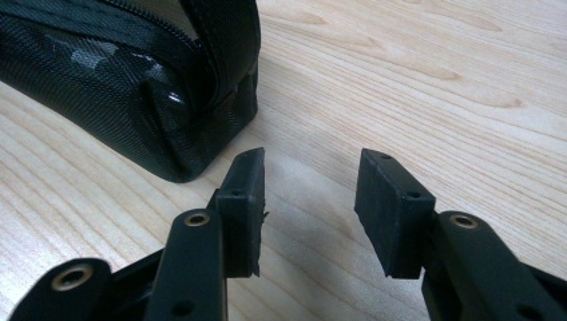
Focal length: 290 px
lens-to-black pencil case @ x=127, y=87 distance: 8.1cm
sensor-to-point at x=379, y=195 distance: 8.3cm
Euclidean distance the point at x=379, y=195 to the black pencil case @ x=127, y=87: 7.7cm
range to the point at x=353, y=119: 14.3cm
the point at x=242, y=232 depth value: 7.0cm
the point at x=91, y=58 or the point at x=320, y=147 in front: the point at x=91, y=58
the point at x=223, y=119 depth estimate: 9.9cm
